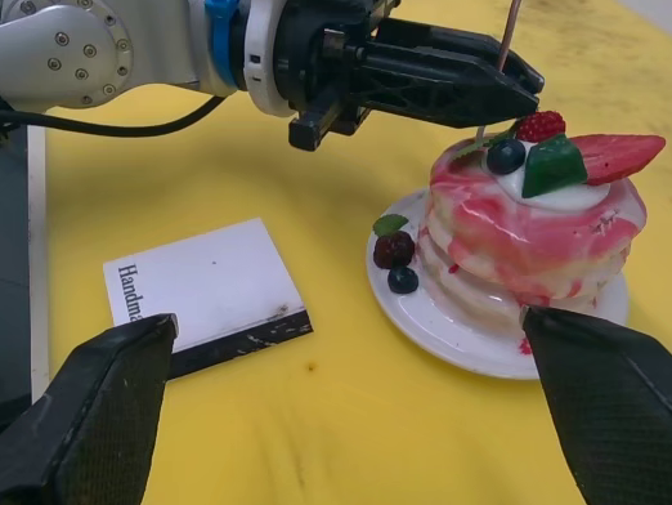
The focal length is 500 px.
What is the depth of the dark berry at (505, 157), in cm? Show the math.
True span ~ 1.5 cm
Opposite edges: (492, 171), (521, 141)
Apparent span = sqrt((521 - 492)**2 + (171 - 141)**2) = 42 px
Depth = focal length * true span / apparent span = 500 * 1.5 / 42 = 17.9 cm
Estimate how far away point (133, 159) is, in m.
0.316
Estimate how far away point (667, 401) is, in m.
0.064
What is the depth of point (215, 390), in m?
0.215
